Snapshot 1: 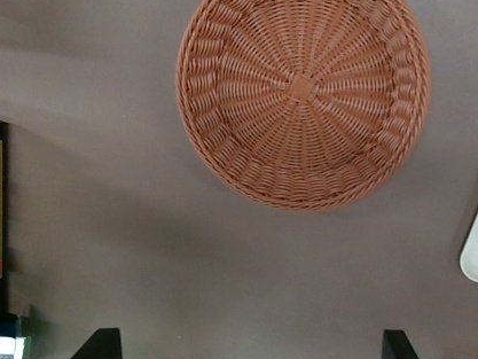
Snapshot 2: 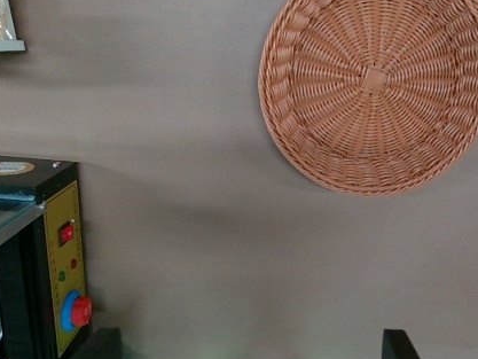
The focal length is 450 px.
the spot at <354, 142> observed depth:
599 millimeters.
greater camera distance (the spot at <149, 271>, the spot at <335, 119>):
The spot at <149, 271>.
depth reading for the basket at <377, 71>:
569 millimeters.
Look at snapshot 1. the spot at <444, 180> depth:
552 millimeters.
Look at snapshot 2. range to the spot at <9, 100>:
647 millimeters.
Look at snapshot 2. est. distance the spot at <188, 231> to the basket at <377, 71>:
355 millimeters.
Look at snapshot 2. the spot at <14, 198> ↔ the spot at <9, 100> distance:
172 millimeters.
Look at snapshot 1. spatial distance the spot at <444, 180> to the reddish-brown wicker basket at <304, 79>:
223 millimeters.
